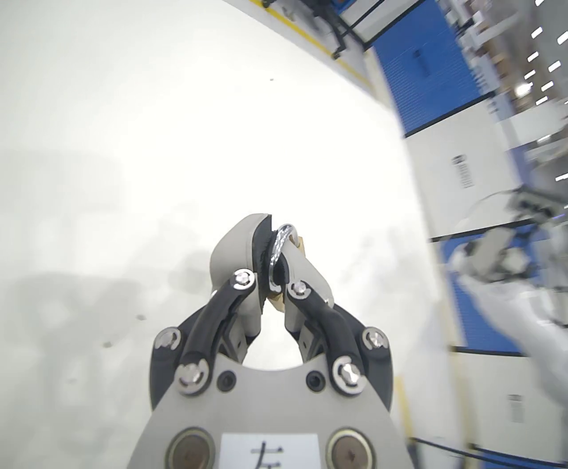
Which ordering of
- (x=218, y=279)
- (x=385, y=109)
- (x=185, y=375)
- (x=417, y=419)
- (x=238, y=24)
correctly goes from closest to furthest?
(x=185, y=375), (x=218, y=279), (x=238, y=24), (x=385, y=109), (x=417, y=419)

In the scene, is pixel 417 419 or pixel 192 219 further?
pixel 417 419

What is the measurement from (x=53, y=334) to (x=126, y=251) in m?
0.061

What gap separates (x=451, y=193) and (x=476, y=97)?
1046 millimetres

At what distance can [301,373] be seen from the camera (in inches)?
2.49

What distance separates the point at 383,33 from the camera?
2562mm

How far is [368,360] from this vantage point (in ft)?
0.219

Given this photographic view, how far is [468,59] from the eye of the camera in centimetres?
204.3

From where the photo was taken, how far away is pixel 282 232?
0.410 feet

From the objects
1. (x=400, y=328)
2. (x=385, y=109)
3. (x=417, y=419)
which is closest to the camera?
(x=400, y=328)

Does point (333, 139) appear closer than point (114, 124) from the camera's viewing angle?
No

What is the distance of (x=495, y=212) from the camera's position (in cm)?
216.4

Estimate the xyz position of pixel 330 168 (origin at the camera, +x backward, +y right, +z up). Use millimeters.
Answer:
(-330, 86, 104)

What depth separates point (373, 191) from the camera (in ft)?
1.377

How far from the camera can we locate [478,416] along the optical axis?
2.671m

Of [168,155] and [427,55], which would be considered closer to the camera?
[168,155]

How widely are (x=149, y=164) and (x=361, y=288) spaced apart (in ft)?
1.044

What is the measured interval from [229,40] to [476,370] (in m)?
4.221

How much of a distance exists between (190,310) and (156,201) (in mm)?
88

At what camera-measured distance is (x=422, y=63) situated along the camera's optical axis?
2360 millimetres

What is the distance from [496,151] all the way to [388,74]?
160.4 centimetres

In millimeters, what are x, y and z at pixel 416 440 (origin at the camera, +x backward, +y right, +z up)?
(-1817, 1326, -1937)

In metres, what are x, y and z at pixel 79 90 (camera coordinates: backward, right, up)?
(-0.138, -0.140, 0.102)
